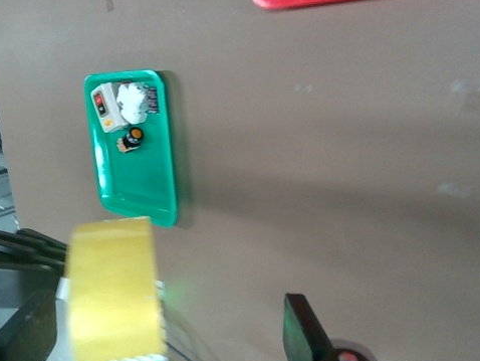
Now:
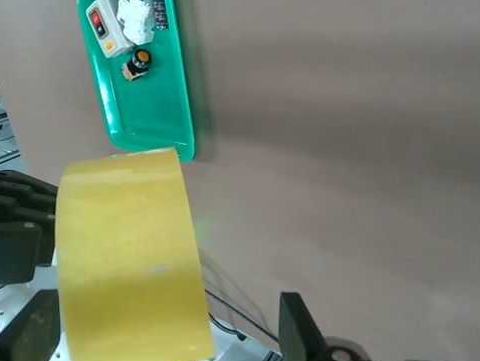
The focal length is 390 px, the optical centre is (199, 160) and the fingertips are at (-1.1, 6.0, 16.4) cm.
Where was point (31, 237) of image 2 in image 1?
[47, 275]
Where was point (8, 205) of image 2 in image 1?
[30, 253]
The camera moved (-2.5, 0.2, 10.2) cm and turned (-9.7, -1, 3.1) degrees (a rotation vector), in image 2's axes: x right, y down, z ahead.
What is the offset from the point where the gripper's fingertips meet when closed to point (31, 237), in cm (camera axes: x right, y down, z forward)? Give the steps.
In image 1: (47, 275)
Lens distortion: small, but the parallax is too slight for a reliable depth
Depth by eye ~ 19.3 cm
Right of the camera = (x - centre x) * depth / focal length = (31 - 199) * 19.3 / 390 = -8.3 cm
Down from the camera = (y - centre y) * depth / focal length = (237 - 160) * 19.3 / 390 = 3.8 cm
Offset = (right, down, depth) - fingertips = (-8.3, 3.8, 19.3) - (-1.1, 6.0, 16.4) = (-7.2, -2.2, 2.9) cm
Between the fingers? no
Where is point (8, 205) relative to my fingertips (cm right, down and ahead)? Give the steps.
In image 1: (30, 253)
Lens distortion: small, but the parallax is too slight for a reliable depth
Depth by eye ~ 20.9 cm
Right of the camera = (x - centre x) * depth / focal length = (8 - 199) * 20.9 / 390 = -10.2 cm
Down from the camera = (y - centre y) * depth / focal length = (205 - 160) * 20.9 / 390 = 2.4 cm
Offset = (right, down, depth) - fingertips = (-10.2, 2.4, 20.9) - (-1.1, 6.0, 16.4) = (-9.1, -3.6, 4.5) cm
Between the fingers? no
